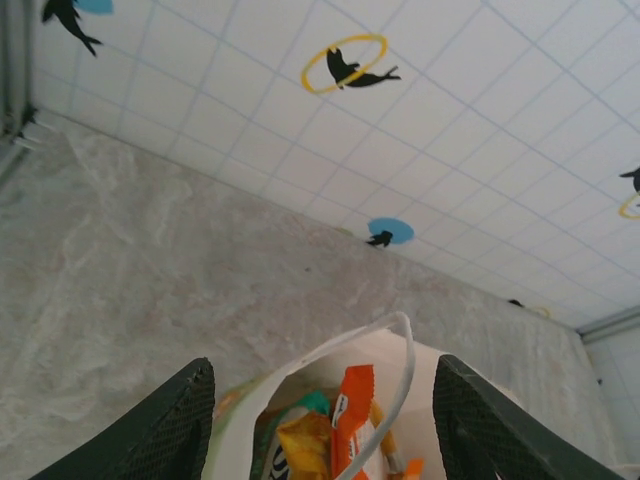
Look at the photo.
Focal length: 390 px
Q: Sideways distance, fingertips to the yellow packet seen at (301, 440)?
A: left 1.2 cm
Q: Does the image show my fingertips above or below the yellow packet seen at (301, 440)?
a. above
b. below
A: a.
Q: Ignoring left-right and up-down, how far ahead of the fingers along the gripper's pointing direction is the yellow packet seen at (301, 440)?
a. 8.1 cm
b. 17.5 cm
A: a.
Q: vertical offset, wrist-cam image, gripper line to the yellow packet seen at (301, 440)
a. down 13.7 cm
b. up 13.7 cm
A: a.
